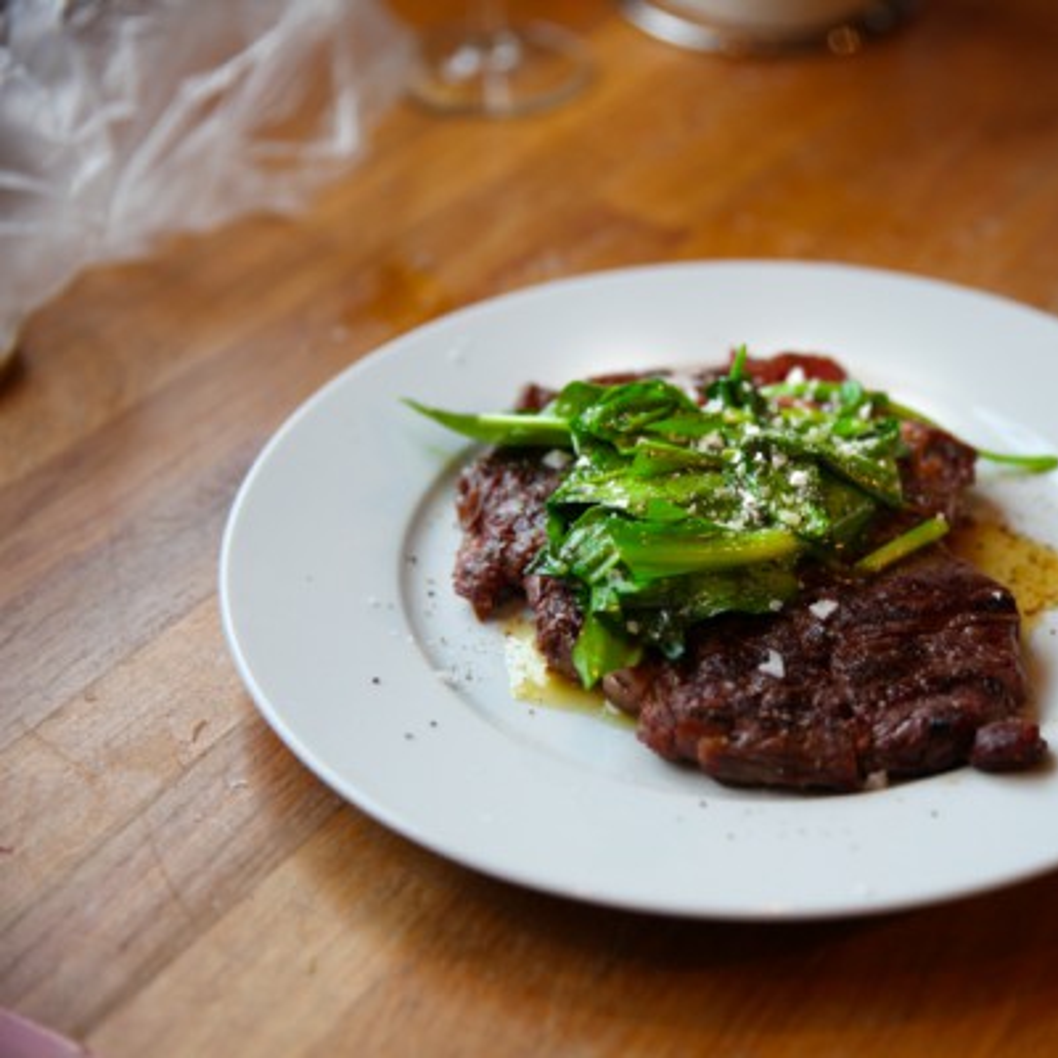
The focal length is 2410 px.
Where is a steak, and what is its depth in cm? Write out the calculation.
Location: (802, 657)
Edges: (458, 556), (1024, 699)
Size in pixels = sqrt((1024 - 458)^2 + (699 - 556)^2) = 584 px
True size ≈ 14.3 cm
Distance from the camera = focal length * true size / size in pixels = 2410 * 14.3 / 584 = 59.0 cm
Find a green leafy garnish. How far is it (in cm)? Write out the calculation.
Location: (710, 498)
Edges: (413, 408), (1054, 461)
Size in pixels = sqrt((1054 - 413)^2 + (461 - 408)^2) = 643 px
True size ≈ 16.6 cm
Distance from the camera = focal length * true size / size in pixels = 2410 * 16.6 / 643 = 62.2 cm
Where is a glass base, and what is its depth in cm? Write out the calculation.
Location: (498, 67)
Edges: (413, 75), (588, 62)
Size in pixels = sqrt((588 - 413)^2 + (75 - 62)^2) = 175 px
True size ≈ 6.6 cm
Distance from the camera = focal length * true size / size in pixels = 2410 * 6.6 / 175 = 90.9 cm
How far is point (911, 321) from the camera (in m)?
0.726
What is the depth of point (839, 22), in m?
0.944
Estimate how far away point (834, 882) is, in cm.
53.5
